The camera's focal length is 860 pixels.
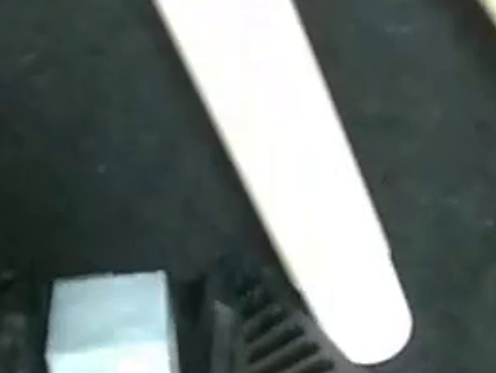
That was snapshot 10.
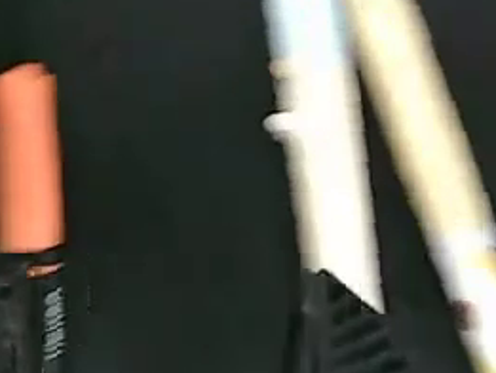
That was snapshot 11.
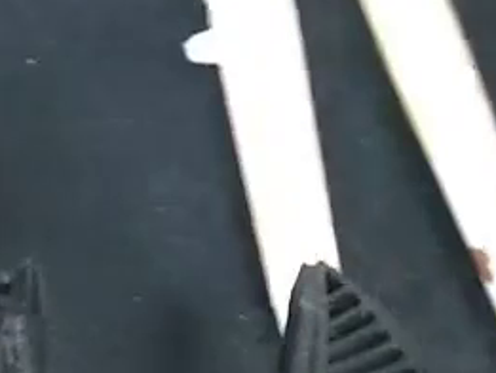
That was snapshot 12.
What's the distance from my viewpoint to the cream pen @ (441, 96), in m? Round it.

roughly 0.15 m

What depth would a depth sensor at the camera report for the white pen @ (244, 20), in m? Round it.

roughly 0.14 m

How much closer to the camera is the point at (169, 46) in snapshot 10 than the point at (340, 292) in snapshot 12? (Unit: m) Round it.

0.02 m

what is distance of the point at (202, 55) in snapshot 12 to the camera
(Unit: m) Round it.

roughly 0.15 m

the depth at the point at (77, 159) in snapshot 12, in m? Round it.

roughly 0.15 m

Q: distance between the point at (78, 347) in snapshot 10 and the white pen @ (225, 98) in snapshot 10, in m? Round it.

roughly 0.04 m

